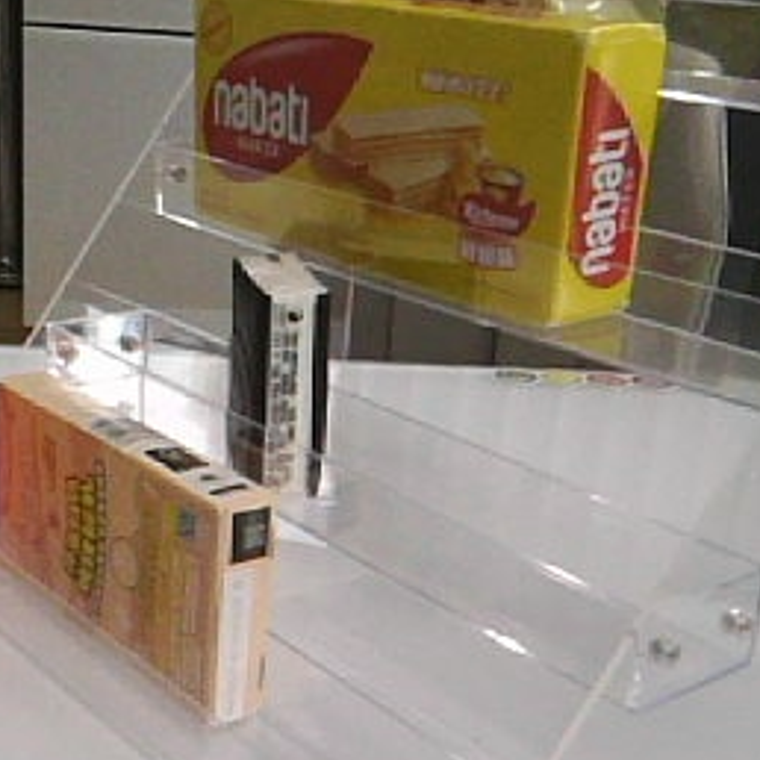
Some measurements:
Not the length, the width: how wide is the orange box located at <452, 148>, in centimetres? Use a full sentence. The orange box located at <452, 148> has a width of 9.1cm.
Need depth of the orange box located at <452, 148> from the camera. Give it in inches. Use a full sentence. From the lens, the orange box located at <452, 148> is about 18.6in away.
